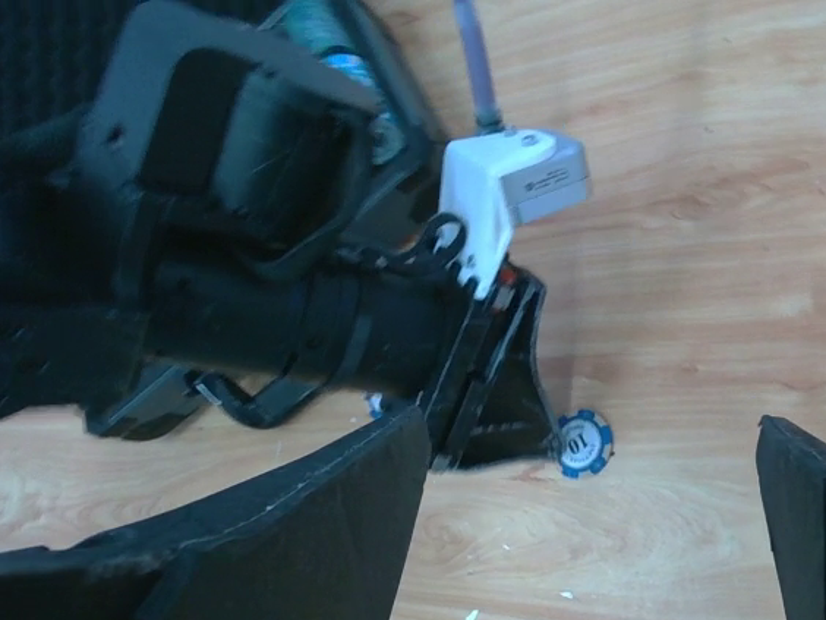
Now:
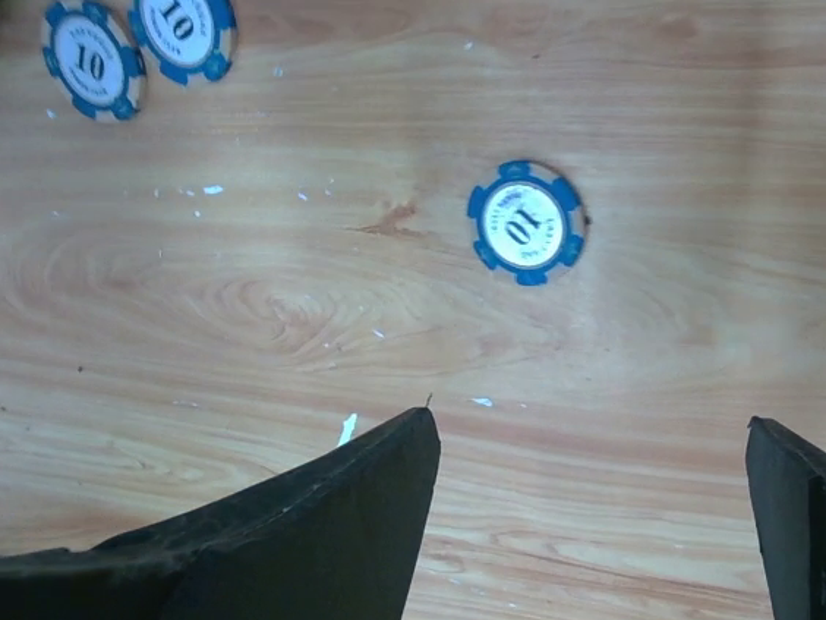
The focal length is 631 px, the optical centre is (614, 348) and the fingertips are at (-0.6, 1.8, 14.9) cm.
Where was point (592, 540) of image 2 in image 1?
out of view
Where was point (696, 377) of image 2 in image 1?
[708, 568]
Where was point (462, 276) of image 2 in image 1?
[564, 505]
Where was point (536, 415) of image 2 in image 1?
[601, 603]
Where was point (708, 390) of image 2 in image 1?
[716, 577]
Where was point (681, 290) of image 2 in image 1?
[694, 507]
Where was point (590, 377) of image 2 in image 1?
[639, 571]
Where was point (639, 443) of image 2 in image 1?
out of view
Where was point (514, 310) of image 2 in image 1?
[594, 525]
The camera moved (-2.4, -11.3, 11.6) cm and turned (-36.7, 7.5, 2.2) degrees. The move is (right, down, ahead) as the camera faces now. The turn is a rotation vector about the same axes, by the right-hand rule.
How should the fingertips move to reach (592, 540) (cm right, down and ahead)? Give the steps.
Same point in image 1: out of view, so can't triangulate
Depth ≈ 24.5 cm
Right of the camera = (x - centre x) × depth / focal length = (592 - 614) × 24.5 / 631 = -0.9 cm
Down from the camera = (y - centre y) × depth / focal length = (540 - 348) × 24.5 / 631 = 7.5 cm
Offset = (right, down, depth) - fingertips = (-0.9, 7.5, 24.5) - (-0.6, 1.8, 14.9) = (-0.3, 5.7, 9.6) cm
Would the fingertips close on that exact spot? no
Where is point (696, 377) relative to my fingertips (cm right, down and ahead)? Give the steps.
Same point in image 1: (708, 568)
Lens distortion: small
Without the rotation = (708, 568) rotated by (36.7, -7.5, -2.2) degrees = (622, 147)
Parallax in y = 147 - 377 = -230 px
Pixels from centre = 147 - 348 = -201 px
Depth = (focal length × move down - pixels from centre × move ahead) / parallax = (631 × (-11.3) - (-201) × 11.6) / (-230) = (-7130.3 - (-2331.6)) / (-230) = -4798.7 / (-230) = 20.9 cm
Right of the camera = (x - centre x) × depth / focal length = (696 - 614) × 20.9 / 631 = 2.7 cm
Down from the camera = (y - centre y) × depth / focal length = (377 - 348) × 20.9 / 631 = 1.0 cm
Offset = (right, down, depth) - fingertips = (2.7, 1.0, 20.9) - (-0.6, 1.8, 14.9) = (3.3, -0.8, 6.0) cm
Would the fingertips close on that exact spot? no
